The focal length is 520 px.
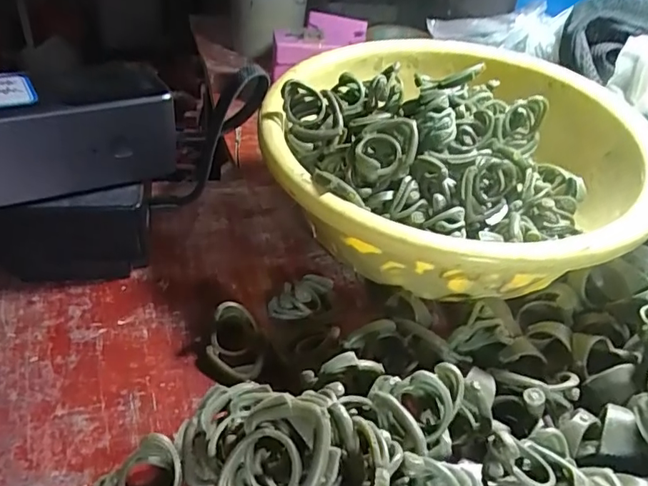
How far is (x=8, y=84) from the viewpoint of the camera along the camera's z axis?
0.816ft

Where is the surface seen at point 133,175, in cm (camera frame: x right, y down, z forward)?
(-10.4, -3.7, 28.0)

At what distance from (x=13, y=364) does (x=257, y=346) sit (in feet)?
0.379

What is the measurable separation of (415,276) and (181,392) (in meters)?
0.130

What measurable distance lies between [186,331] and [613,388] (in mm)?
208

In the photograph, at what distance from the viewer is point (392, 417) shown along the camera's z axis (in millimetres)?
201

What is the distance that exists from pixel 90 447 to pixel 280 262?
15.3 cm

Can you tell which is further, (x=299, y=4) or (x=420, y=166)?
(x=299, y=4)

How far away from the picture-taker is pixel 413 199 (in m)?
0.284

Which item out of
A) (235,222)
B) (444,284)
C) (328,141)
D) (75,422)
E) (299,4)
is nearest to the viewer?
(75,422)

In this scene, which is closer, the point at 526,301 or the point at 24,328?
the point at 24,328

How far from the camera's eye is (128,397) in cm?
23.3

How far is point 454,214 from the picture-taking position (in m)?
0.275

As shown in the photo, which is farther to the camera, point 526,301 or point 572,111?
point 572,111

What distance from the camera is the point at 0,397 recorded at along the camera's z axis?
22.4 cm

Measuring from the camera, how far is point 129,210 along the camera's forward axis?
27.2 cm

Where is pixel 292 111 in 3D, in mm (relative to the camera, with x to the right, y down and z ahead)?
(-19, -78, 312)

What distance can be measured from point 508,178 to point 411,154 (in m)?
0.057

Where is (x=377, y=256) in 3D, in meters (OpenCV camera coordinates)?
(0.027, 0.007, 0.272)

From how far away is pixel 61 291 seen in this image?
11.00 inches

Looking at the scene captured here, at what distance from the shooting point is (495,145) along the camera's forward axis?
32.2 centimetres

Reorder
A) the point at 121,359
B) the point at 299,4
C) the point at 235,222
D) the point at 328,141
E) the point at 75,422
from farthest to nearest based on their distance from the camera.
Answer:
1. the point at 299,4
2. the point at 235,222
3. the point at 328,141
4. the point at 121,359
5. the point at 75,422

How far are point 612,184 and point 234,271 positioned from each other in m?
0.238
